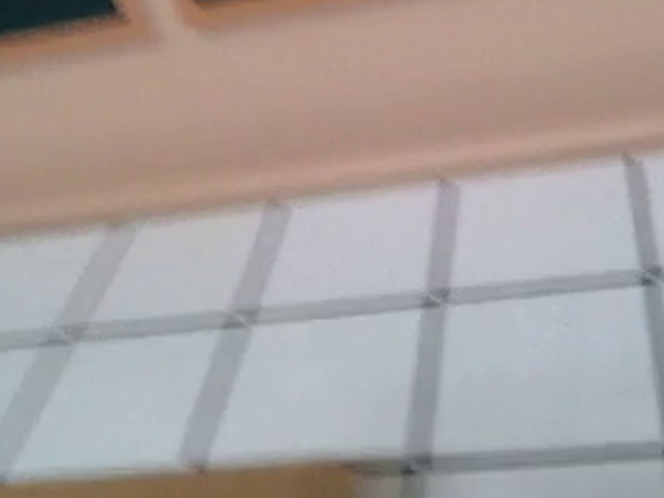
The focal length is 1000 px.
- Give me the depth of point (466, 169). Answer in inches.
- 21.8 inches.
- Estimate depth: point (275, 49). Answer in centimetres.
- 56.2 centimetres.
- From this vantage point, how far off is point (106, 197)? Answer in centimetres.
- 63.9 centimetres.
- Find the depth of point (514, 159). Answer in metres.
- 0.548 metres.
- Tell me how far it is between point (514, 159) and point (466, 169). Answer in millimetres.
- 27 millimetres.
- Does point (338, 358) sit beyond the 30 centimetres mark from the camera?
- Yes.
